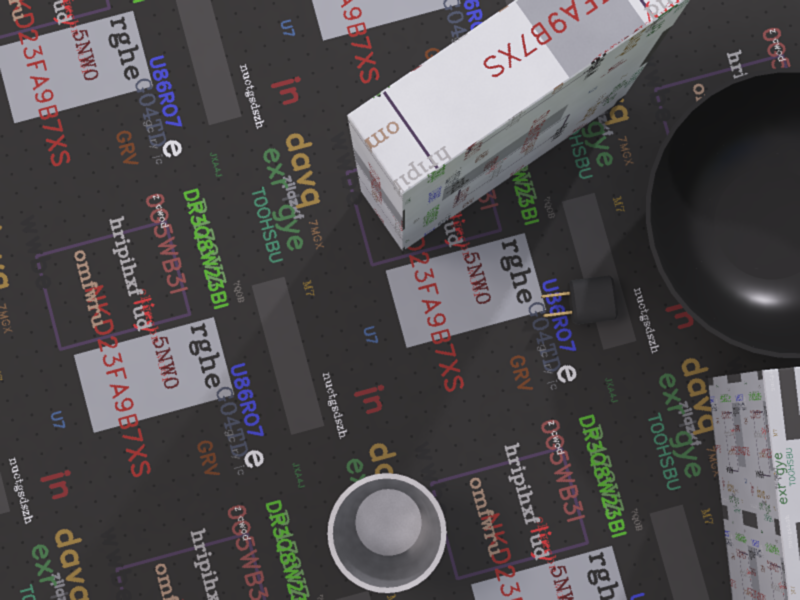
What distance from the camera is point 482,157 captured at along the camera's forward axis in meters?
0.897

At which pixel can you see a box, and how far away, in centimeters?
(497,103), 82.6 centimeters

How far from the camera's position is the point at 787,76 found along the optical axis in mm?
1047

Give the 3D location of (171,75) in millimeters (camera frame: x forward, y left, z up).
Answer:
(1107, 154, 152)

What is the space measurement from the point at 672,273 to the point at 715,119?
10.6 cm

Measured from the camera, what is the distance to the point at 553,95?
0.845m

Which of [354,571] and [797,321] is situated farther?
[797,321]

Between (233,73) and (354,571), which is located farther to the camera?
(233,73)

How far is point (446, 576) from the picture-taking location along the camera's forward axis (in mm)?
1082

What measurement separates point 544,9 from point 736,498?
1.207 ft

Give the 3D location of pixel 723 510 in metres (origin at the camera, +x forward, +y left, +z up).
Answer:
(1.081, -0.213, -0.139)

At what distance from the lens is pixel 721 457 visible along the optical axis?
3.510 feet

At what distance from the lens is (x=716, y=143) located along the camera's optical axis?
108.5 centimetres

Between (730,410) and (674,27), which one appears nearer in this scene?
(730,410)

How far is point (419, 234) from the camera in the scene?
3.500 ft

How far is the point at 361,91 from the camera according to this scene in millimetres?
1106

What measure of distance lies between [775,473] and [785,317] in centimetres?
18.3

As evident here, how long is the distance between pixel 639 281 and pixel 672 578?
0.198 meters
